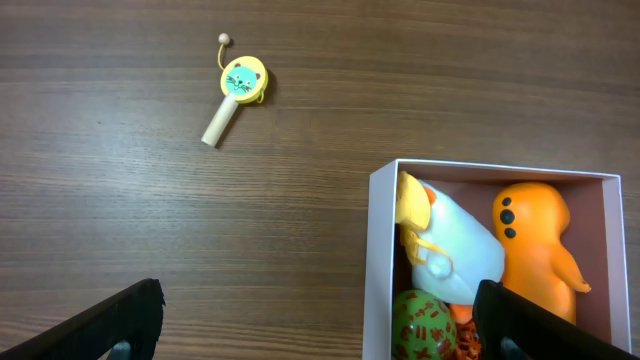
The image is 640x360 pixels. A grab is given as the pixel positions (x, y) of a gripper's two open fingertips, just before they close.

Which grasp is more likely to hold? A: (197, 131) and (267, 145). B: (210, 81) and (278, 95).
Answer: B

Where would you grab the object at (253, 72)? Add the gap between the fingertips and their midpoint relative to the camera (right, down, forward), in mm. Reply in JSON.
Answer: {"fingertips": [[203, 91], [281, 105]], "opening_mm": 83, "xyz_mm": [-83, -87, 342]}

